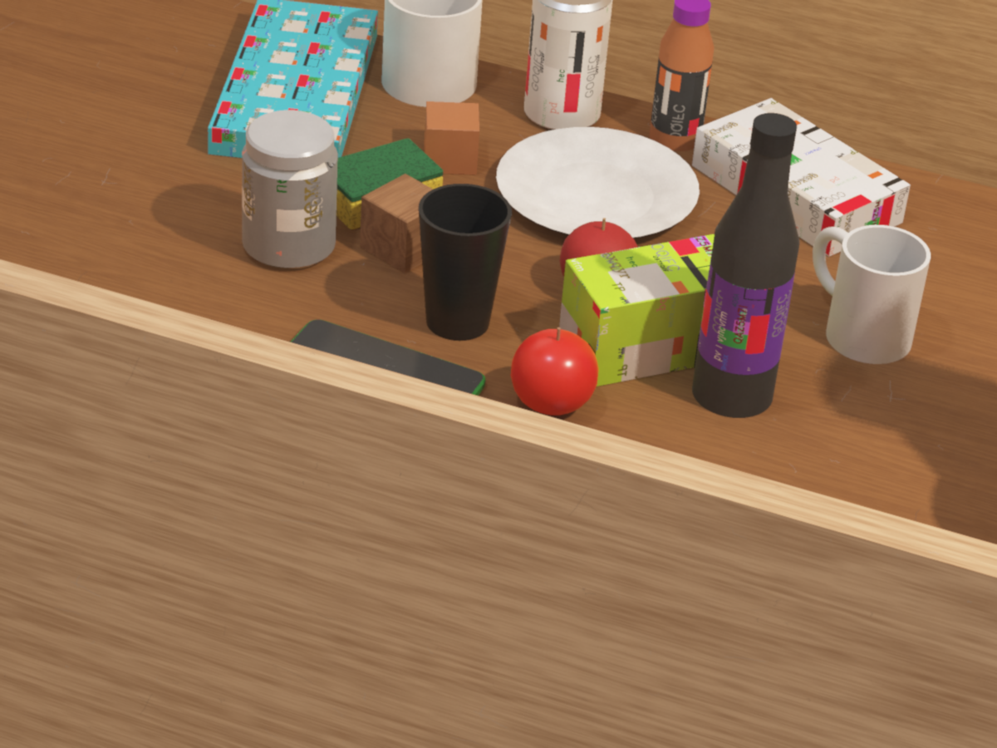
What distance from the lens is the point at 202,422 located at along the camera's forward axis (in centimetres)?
105.8

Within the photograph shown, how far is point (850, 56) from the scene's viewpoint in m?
2.244

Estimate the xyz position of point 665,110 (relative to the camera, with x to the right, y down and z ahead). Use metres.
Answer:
(0.140, -0.221, 1.961)

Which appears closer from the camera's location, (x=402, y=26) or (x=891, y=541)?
(x=891, y=541)

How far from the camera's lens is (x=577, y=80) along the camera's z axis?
6.426ft

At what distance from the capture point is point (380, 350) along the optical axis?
1.721 m

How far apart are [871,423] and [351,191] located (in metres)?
0.448

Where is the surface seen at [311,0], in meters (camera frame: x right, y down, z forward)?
(-0.195, -0.389, 2.433)

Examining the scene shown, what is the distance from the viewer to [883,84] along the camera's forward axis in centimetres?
224.9

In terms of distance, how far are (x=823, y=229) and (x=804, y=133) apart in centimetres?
18.3

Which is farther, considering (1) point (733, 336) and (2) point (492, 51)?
(2) point (492, 51)

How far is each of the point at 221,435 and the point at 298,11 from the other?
1077 mm

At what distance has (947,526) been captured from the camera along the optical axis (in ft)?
5.307

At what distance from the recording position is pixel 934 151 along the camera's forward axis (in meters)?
2.270

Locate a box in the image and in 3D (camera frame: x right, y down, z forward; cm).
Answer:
(295, 69), at (-17.3, -26.0, 199.5)

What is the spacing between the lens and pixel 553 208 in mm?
1893

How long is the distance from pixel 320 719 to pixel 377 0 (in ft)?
4.514

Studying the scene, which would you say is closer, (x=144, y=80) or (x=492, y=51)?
(x=144, y=80)
